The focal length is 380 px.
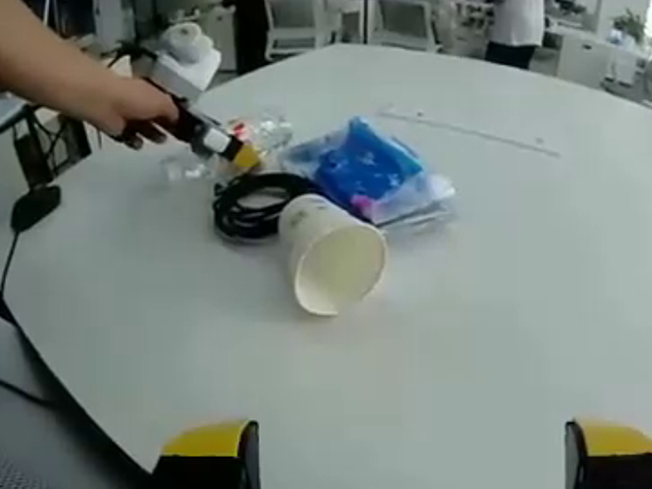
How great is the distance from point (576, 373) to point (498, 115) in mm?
515

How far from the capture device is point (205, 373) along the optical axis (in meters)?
0.251

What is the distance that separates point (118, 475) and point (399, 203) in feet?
1.040

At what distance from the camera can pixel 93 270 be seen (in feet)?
1.156

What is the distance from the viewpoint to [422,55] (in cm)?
98.5

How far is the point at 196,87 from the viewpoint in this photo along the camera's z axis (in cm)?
36.8

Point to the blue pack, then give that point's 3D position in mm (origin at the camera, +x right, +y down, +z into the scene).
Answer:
(373, 171), at (47, -74, 379)

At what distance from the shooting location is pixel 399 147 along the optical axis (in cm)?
36.8

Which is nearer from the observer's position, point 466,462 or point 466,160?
point 466,462

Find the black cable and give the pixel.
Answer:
(252, 207)

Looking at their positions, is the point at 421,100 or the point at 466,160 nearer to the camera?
the point at 466,160

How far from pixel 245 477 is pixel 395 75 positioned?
86.1 centimetres

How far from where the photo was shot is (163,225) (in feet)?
1.310

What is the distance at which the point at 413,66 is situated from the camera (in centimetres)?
87.1

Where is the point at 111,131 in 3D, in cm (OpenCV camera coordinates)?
(-22.9, -11.6, 34.3)

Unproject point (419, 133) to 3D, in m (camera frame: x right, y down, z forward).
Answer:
(0.132, -0.165, 0.534)

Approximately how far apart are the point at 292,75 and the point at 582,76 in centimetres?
258.9

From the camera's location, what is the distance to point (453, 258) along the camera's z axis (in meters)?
0.320

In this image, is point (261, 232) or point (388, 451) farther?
point (261, 232)

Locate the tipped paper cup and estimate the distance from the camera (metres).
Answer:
(334, 259), 0.264 metres
